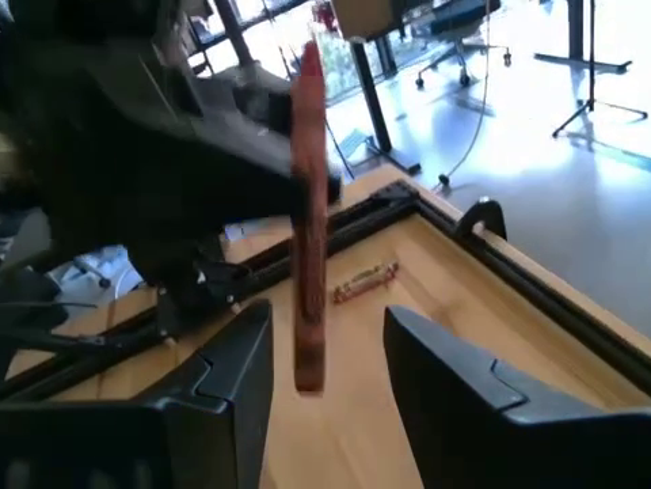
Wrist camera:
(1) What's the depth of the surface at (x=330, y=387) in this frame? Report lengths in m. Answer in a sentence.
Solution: From the lens, the surface at (x=330, y=387) is about 0.483 metres away.
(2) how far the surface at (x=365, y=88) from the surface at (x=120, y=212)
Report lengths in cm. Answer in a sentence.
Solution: The 3D distance between the surface at (x=365, y=88) and the surface at (x=120, y=212) comes to 263.5 centimetres.
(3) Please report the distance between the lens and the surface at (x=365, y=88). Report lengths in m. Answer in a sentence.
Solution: The distance from the camera to the surface at (x=365, y=88) is 2.589 metres.
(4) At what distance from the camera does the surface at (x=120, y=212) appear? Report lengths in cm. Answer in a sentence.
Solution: The surface at (x=120, y=212) appears at a camera distance of 12.8 centimetres.
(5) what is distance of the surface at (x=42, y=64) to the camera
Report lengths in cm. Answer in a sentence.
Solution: The surface at (x=42, y=64) lies at roughly 11.0 centimetres from the camera.
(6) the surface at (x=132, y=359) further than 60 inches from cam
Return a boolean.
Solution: false
